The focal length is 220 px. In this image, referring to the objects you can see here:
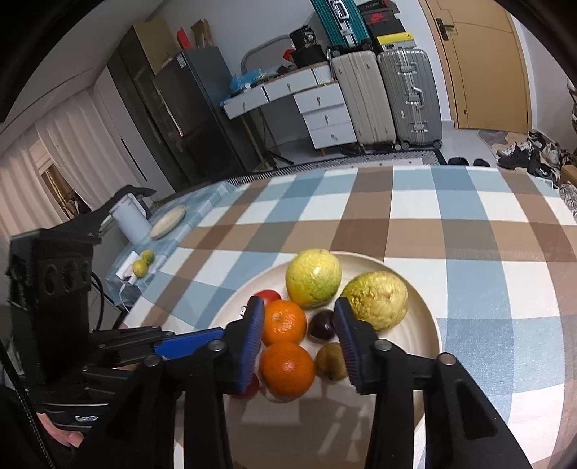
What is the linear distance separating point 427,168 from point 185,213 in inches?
36.39

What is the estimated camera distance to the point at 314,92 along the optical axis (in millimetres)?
1463

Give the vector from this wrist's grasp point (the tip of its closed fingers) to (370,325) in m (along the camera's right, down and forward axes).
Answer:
(0.032, -0.001, -0.033)

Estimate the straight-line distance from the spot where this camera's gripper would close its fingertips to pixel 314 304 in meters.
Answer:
0.067

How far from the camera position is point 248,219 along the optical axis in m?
0.404

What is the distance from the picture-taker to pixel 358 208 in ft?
1.016

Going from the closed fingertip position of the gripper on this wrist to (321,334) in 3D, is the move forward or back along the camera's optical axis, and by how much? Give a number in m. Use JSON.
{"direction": "forward", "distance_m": 0.041}

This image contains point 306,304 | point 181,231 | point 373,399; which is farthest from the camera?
point 181,231

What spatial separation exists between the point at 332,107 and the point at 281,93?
45.1cm

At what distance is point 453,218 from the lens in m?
0.228

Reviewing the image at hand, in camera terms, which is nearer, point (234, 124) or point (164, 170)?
point (234, 124)

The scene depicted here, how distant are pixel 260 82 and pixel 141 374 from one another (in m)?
2.266

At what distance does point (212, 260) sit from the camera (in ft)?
1.148

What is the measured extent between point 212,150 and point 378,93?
1852mm

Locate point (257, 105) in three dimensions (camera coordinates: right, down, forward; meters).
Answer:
(-0.375, -1.297, 1.664)

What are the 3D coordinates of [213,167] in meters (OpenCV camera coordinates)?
(-1.049, -1.010, 2.453)

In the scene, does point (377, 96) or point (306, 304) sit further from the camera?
point (377, 96)

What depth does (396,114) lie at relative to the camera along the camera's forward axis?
4.584ft

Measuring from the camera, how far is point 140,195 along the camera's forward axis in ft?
4.983

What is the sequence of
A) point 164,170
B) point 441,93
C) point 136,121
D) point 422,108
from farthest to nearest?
point 164,170 → point 136,121 → point 441,93 → point 422,108

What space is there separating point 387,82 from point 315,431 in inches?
74.63

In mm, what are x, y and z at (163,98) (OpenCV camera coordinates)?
(-1616, -1806, 1804)

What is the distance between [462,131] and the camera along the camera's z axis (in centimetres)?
166.2

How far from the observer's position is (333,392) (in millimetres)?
149

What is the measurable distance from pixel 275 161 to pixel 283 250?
234.6 cm

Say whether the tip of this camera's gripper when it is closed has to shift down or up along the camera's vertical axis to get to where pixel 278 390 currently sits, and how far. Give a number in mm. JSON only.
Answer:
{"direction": "down", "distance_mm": 62}
